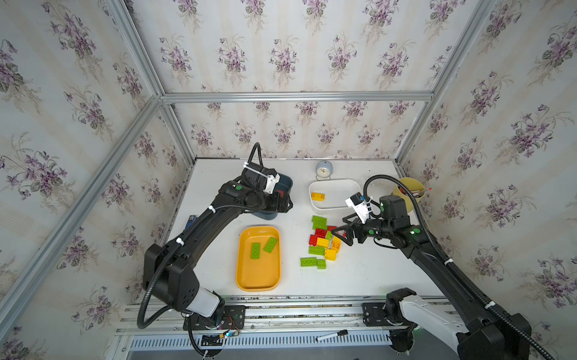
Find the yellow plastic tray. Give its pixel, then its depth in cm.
(259, 250), 90.8 cm
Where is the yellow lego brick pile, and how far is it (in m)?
(330, 254), 0.865 m
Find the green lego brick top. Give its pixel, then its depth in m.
(317, 222), 0.980 m
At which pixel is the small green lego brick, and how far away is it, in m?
(322, 263), 0.852 m
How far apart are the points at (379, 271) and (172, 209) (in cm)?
97.0
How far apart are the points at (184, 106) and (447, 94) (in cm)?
119.8
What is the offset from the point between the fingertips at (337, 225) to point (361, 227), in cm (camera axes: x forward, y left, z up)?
-8.8, -5.5, 1.1
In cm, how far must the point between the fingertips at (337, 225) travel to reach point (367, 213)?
11.9
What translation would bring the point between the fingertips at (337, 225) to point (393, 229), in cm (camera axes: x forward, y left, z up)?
-15.9, -12.0, 1.8
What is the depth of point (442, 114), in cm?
97.1
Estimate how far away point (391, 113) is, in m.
1.089
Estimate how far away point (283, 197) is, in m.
0.729
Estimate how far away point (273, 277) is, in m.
0.834
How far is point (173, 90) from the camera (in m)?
1.013
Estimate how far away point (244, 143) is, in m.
1.219
